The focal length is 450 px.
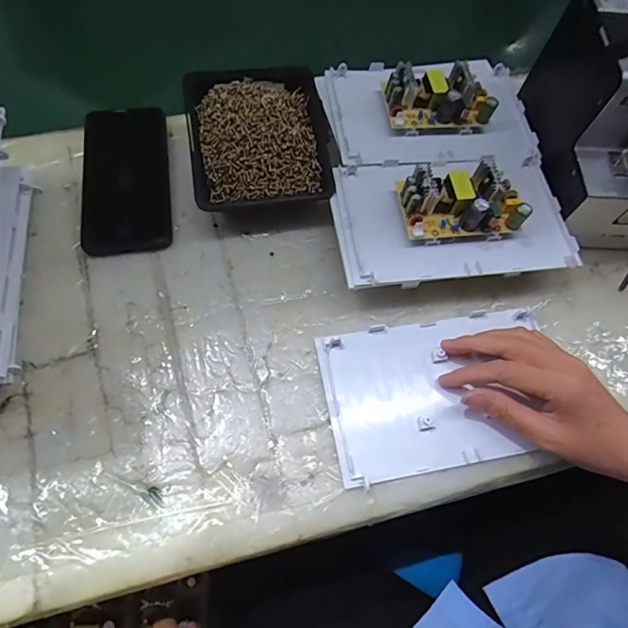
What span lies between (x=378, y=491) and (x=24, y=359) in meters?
0.293

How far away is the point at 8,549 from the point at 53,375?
0.120 m

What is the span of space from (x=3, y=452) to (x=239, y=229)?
255mm

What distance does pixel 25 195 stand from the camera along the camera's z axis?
0.393 m

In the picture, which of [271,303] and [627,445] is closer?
[627,445]

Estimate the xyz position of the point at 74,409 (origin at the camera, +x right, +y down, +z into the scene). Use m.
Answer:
(-0.182, 0.073, 0.339)

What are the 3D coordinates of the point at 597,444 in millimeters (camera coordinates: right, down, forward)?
(198, 91, 311)

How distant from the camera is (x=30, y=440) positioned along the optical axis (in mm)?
327

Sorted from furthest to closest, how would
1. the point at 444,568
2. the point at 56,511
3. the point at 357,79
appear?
1. the point at 444,568
2. the point at 357,79
3. the point at 56,511

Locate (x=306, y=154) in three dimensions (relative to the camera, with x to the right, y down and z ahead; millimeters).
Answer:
(-7, -143, 401)

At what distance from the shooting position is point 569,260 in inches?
14.75

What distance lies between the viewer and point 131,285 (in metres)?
0.387

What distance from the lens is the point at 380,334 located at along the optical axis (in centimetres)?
38.2

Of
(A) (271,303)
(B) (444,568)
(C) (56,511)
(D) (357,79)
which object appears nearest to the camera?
(C) (56,511)

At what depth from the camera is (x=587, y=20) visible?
38.1 centimetres

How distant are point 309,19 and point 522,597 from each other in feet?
3.954

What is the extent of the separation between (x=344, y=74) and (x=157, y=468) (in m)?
0.395

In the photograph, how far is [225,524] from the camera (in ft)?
1.026

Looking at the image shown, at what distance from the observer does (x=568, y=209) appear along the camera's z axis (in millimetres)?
393

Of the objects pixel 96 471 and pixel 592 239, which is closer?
pixel 96 471

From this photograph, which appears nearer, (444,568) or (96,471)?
(96,471)

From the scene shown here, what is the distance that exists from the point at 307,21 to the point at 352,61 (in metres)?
0.144

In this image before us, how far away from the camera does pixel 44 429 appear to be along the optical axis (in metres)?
0.331
